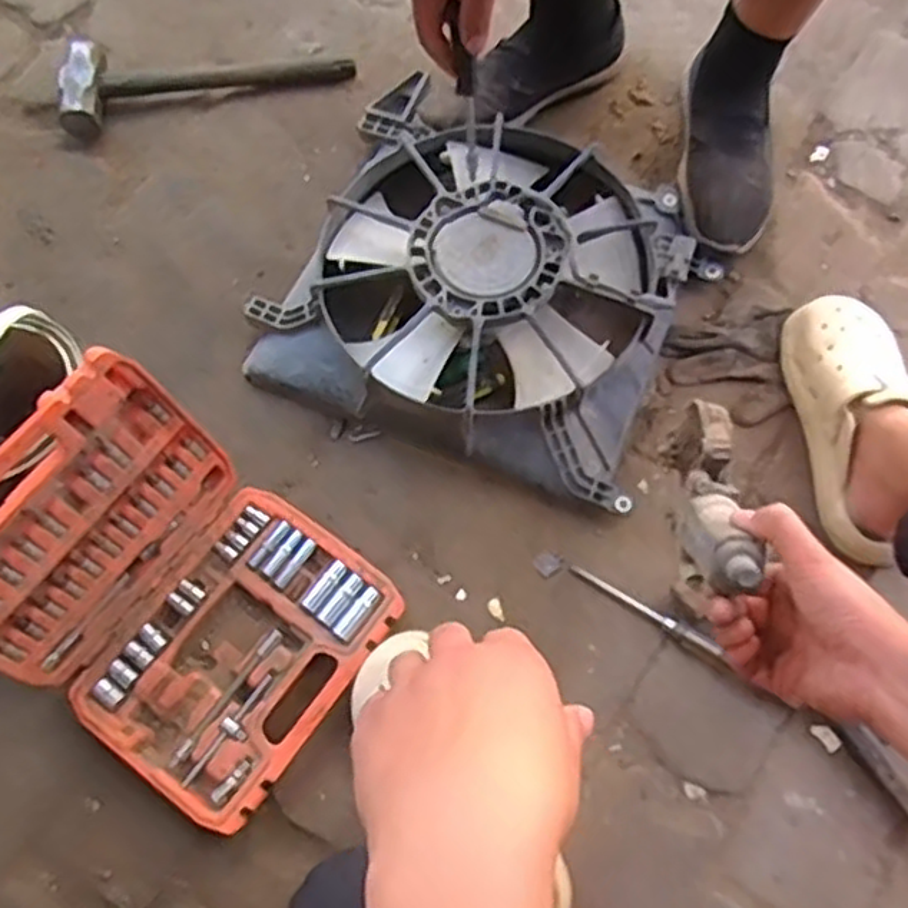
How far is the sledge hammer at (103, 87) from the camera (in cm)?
101.1
